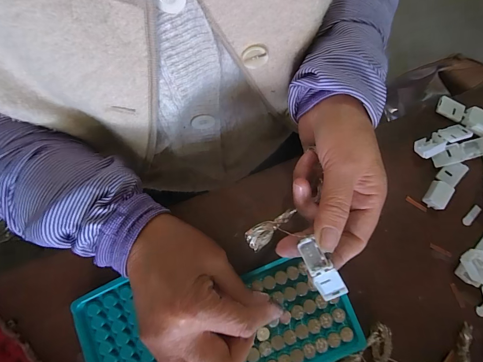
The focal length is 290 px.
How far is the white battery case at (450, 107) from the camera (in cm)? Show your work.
Opposite edges: (438, 101), (464, 116)
Real size ≈ 3.1 cm
Size in the image = √((464 - 438)² + (116 - 101)²) = 30 px
Distance = focal length × real size / size in the image = 290 × 3.1 / 30 = 30.0 cm
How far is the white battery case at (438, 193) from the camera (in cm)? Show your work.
Opposite edges: (445, 182), (430, 208)
Real size ≈ 3.0 cm
Size in the image = √((445 - 430)² + (208 - 182)²) = 30 px
Distance = focal length × real size / size in the image = 290 × 3.0 / 30 = 29.0 cm
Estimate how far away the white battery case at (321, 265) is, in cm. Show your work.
Opposite edges: (303, 238), (336, 298)
Real size ≈ 5.2 cm
Size in the image = √((336 - 303)² + (298 - 238)²) = 68 px
Distance = focal length × real size / size in the image = 290 × 5.2 / 68 = 22.2 cm
